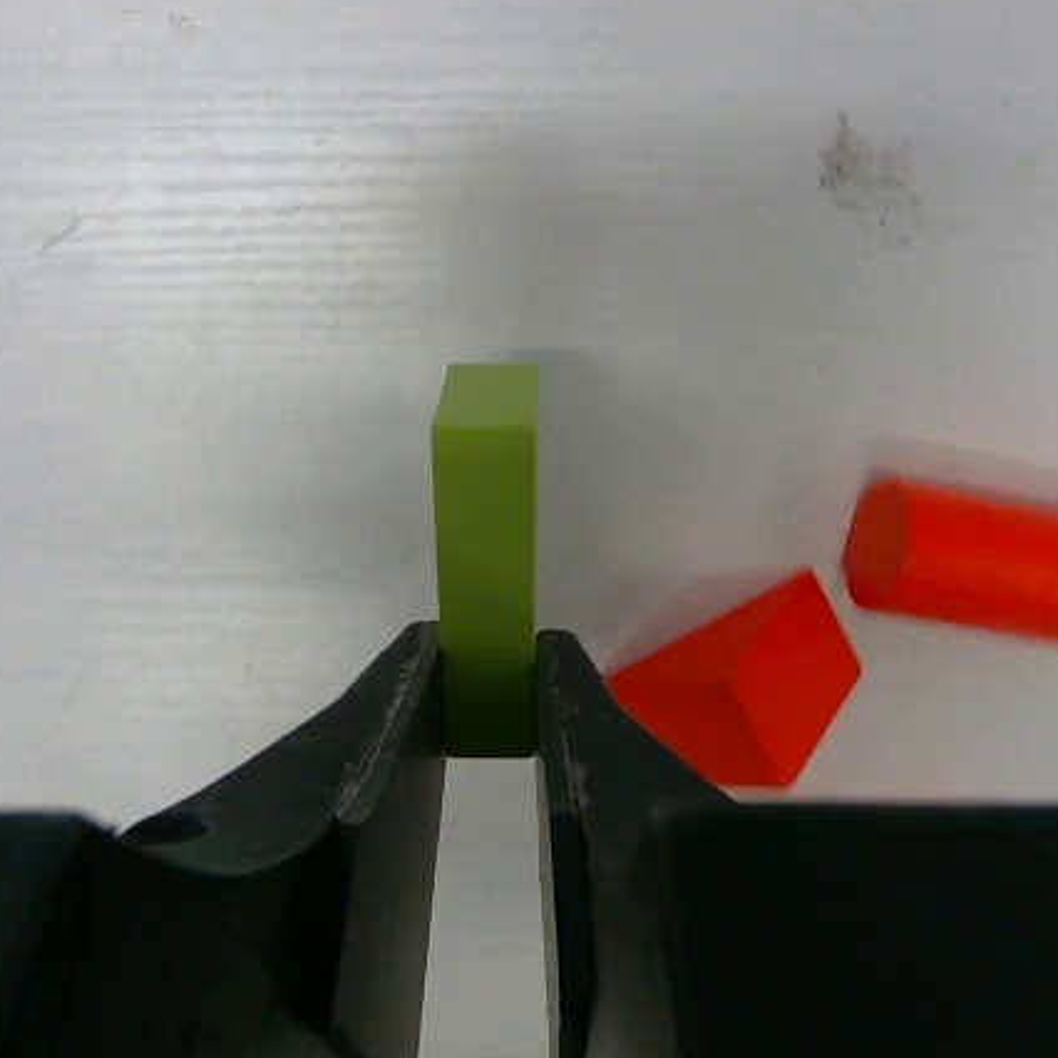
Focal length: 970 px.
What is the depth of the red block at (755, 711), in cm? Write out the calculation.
True span ≈ 3.3 cm
Opposite edges: (709, 623), (793, 781)
Span in pixels = √((793 − 709)² + (781 − 623)²) = 179 px
Depth = focal length × true span ÷ span in pixels = 970 × 3.3 ÷ 179 = 17.9 cm
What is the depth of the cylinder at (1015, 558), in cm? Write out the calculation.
True span ≈ 2.4 cm
Opposite edges: (1002, 632), (1025, 505)
Span in pixels = √((1025 − 1002)² + (632 − 505)²) = 129 px
Depth = focal length × true span ÷ span in pixels = 970 × 2.4 ÷ 129 = 18.0 cm
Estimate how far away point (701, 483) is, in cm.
18.6
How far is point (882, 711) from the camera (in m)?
0.199
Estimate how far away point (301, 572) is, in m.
0.185
